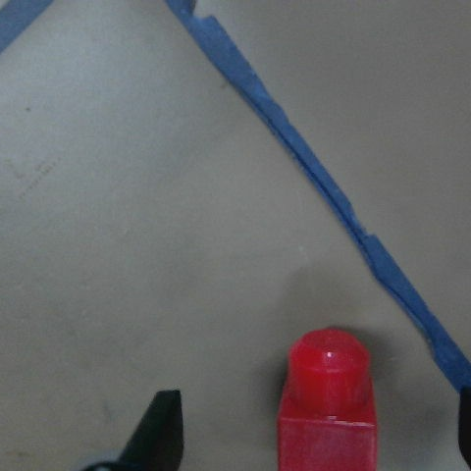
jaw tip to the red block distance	0.6 inches
